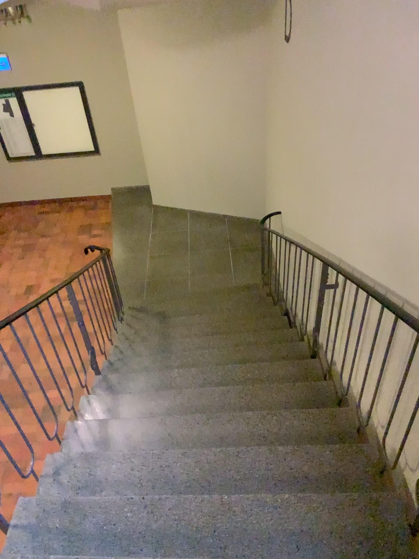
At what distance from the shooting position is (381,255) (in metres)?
2.17

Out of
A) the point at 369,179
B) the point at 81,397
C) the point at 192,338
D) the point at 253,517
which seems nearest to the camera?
the point at 253,517

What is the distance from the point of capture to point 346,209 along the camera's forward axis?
266cm

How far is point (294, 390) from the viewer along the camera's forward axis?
2.91 meters

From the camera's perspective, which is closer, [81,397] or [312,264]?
[81,397]

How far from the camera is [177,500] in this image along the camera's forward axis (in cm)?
198

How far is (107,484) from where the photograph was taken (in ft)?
6.98

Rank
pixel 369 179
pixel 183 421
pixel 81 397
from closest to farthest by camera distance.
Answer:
1. pixel 369 179
2. pixel 183 421
3. pixel 81 397

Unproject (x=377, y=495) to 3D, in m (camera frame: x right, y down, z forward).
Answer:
(0.70, 0.92, 1.92)

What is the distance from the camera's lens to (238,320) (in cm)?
438

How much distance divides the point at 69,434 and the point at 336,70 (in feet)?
8.41

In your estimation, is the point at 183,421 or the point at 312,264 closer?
the point at 183,421

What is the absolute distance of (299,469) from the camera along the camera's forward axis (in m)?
2.18

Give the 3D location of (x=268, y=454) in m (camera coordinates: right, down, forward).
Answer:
(0.30, 0.89, 2.29)

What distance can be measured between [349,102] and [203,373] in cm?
198

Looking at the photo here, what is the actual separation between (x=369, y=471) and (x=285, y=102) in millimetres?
3416

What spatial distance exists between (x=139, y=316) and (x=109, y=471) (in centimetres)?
261

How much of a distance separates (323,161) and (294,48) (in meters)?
1.31

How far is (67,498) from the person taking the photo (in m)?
2.06

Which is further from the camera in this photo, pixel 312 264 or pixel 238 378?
pixel 312 264

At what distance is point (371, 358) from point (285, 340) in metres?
1.50

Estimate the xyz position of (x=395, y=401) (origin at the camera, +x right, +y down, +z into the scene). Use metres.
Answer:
(0.82, 0.56, 2.04)

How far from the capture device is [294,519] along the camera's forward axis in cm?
185
